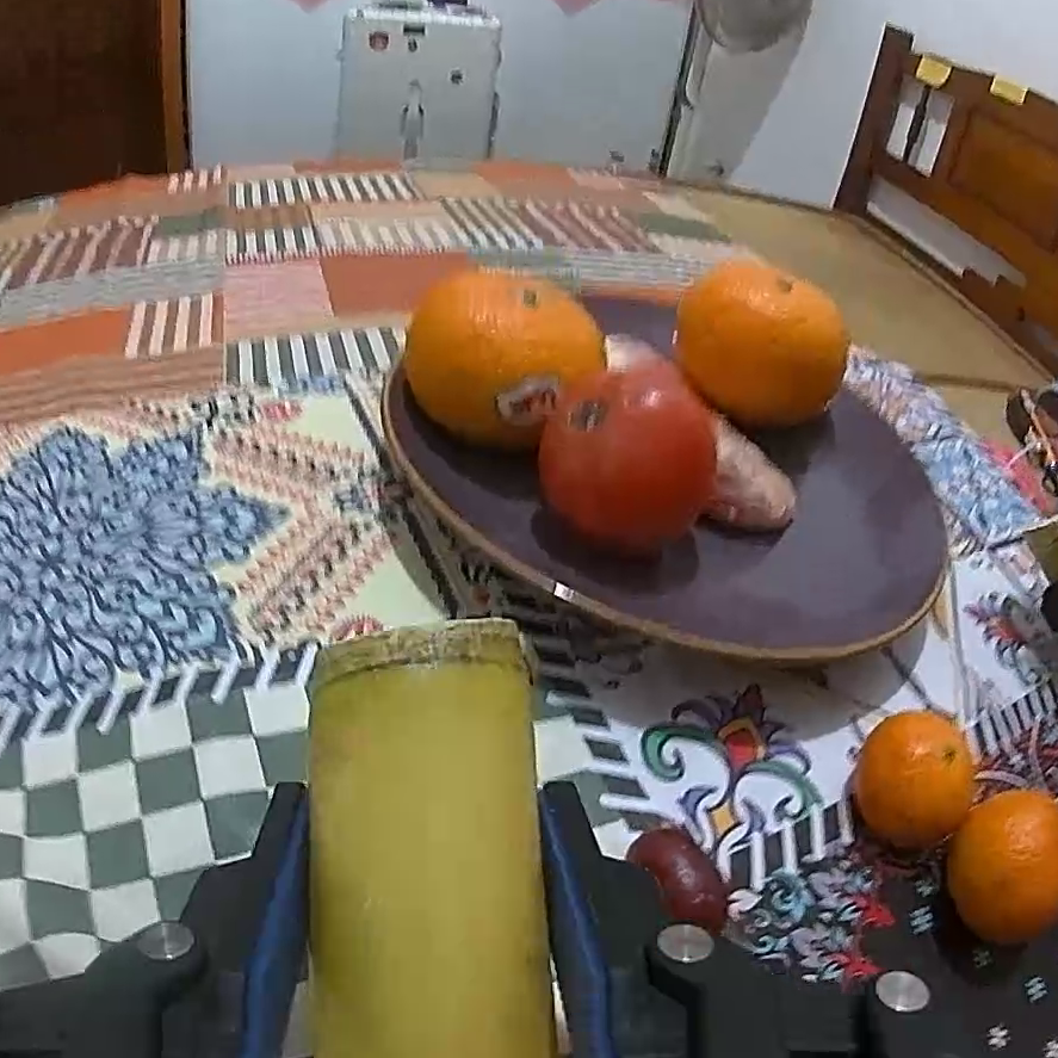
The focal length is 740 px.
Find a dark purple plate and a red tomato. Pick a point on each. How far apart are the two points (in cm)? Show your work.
Dark purple plate: at (855, 573), depth ≈ 20.0 cm
Red tomato: at (630, 438), depth ≈ 17.1 cm
Gap across the image ≈ 8.8 cm
Depth gap = 20.0 - 17.1 = 2.9 cm
Straight-line distance = √(gap across the image² + depth gap²) = √(8.8² + 2.9²) = 9.3 cm
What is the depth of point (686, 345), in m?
0.24
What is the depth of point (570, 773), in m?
0.17
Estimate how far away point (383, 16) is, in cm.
121.6
